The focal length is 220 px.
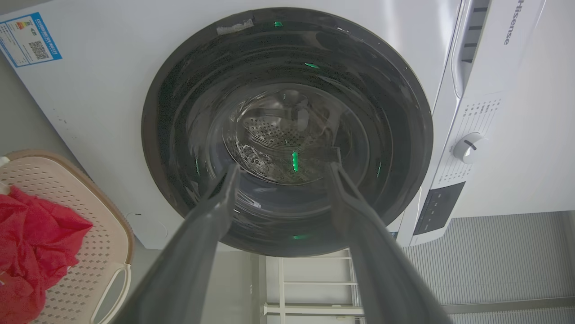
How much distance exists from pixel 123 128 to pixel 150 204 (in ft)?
0.650

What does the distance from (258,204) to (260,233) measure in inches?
2.58

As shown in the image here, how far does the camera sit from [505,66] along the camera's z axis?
0.348 m

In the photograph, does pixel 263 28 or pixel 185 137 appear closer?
pixel 263 28

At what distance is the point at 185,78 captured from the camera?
0.318m

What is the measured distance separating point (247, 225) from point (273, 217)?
0.061 meters

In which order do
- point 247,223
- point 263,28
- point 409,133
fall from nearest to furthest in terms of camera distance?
point 263,28 < point 409,133 < point 247,223

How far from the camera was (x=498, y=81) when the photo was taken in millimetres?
361

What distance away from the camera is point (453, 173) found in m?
0.473

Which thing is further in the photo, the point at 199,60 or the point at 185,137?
the point at 185,137

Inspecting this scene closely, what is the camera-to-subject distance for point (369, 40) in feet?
0.944

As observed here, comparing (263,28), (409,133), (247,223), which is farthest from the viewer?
(247,223)

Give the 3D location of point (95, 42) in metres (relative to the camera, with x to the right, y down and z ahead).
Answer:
(-0.302, -0.178, 0.332)

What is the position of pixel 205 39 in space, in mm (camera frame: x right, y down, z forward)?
(-111, -158, 298)

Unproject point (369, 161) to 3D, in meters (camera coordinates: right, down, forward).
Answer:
(0.151, 0.011, 0.402)

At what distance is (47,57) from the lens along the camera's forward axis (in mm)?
349

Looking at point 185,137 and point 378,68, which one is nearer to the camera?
point 378,68

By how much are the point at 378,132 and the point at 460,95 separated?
169 millimetres

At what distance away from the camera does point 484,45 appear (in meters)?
0.332

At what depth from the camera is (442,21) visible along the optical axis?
302 millimetres

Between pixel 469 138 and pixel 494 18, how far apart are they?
209 mm

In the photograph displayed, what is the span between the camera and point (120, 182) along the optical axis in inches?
19.29

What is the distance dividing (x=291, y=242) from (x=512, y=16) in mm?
557
